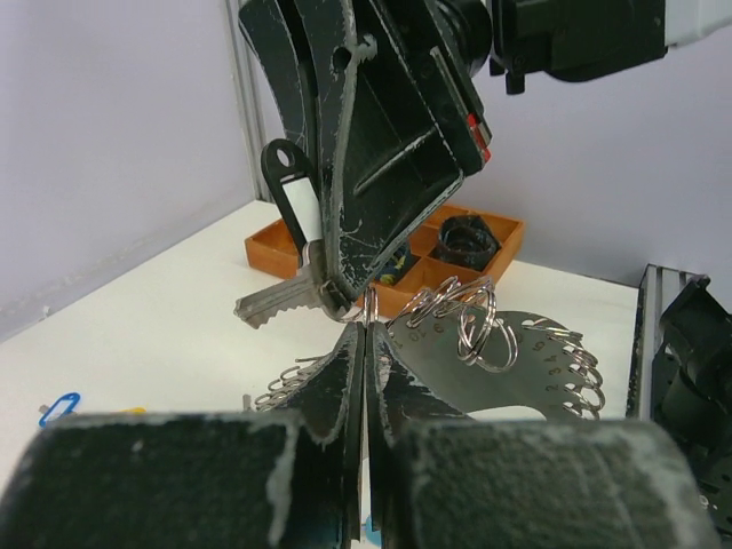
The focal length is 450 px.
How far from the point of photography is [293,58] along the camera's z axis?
0.532 feet

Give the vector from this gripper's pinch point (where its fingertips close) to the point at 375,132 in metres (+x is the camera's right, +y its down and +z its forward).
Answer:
(0.003, -0.073, 0.020)

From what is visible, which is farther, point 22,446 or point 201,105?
point 201,105

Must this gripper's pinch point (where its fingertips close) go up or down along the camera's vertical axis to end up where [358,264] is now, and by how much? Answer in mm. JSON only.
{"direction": "up", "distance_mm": 22}

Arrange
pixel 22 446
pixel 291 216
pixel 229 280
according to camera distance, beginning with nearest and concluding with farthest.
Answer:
pixel 291 216 < pixel 22 446 < pixel 229 280

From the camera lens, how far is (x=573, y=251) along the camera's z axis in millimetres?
713

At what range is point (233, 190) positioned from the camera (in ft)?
2.935

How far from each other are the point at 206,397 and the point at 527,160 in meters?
0.552

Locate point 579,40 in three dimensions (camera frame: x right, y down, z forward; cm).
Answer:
(9.8, -11.1, 21.0)

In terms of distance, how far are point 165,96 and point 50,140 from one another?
193mm

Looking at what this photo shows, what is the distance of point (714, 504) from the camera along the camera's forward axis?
1.183 ft

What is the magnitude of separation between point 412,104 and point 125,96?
25.58 inches

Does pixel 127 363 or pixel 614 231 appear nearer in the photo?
pixel 127 363

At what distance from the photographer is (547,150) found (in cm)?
65.6

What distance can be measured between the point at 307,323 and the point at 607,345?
37.1 cm

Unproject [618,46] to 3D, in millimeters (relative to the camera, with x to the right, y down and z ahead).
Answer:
(117, -108, 210)

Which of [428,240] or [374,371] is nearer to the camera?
[374,371]

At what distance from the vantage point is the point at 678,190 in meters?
0.603

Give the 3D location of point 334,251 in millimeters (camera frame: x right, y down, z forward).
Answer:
(-12, -7, 137)

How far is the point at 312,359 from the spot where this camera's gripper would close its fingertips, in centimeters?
38.8

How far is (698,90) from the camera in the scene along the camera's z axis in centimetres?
54.1

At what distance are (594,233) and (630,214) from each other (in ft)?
0.189

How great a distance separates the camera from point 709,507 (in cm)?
35.9

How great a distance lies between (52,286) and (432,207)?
0.662 metres

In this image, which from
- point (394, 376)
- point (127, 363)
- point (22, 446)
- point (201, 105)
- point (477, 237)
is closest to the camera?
point (394, 376)

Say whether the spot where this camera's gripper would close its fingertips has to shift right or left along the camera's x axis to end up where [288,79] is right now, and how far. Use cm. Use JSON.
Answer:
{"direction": "left", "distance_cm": 2.9}

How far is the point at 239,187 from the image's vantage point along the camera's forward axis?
2.972 ft
